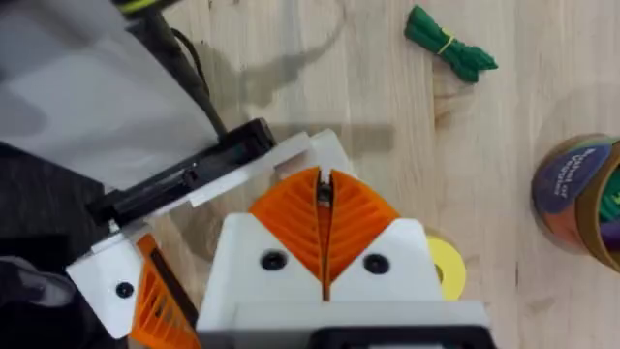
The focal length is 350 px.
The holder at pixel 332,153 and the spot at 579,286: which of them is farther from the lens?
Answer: the spot at 579,286
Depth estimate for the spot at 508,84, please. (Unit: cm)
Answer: 39 cm
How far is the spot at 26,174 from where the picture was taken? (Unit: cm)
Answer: 122 cm
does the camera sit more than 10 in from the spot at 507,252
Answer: yes
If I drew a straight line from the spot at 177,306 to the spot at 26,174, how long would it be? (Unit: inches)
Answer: 53 in
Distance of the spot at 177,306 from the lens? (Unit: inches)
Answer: 9 in
